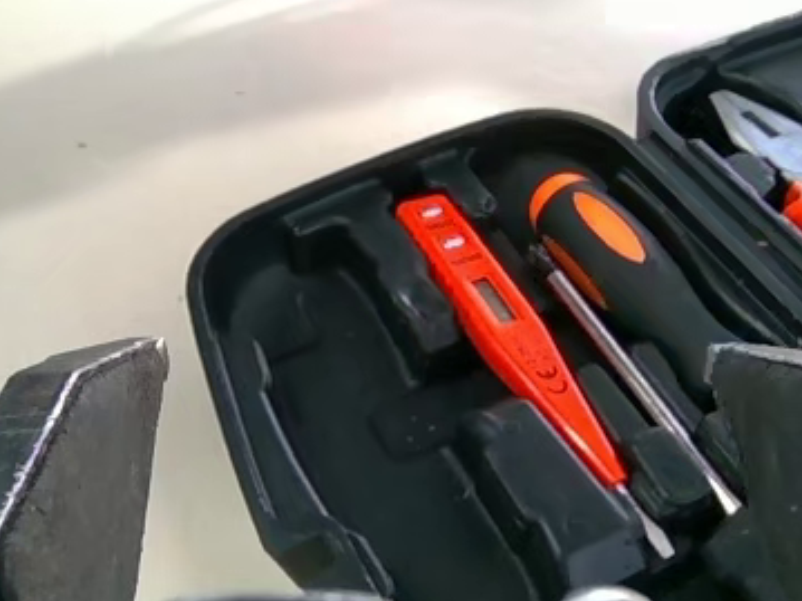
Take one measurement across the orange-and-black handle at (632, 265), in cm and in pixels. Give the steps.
Physical size ~ 2.3 cm
Opposite edges: (593, 303), (658, 242)
Apparent size = sqrt((658 - 593)**2 + (303 - 242)**2) = 89 px
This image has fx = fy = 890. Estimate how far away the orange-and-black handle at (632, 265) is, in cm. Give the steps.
Distance = focal length * physical size / apparent size = 890 * 2.3 / 89 = 23.0 cm
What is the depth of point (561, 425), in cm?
20.1
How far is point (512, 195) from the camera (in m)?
0.256
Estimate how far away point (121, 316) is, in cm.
25.9
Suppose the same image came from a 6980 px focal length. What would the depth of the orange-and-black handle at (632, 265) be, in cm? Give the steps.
Distance = focal length * physical size / apparent size = 6980 * 2.3 / 89 = 180.4 cm
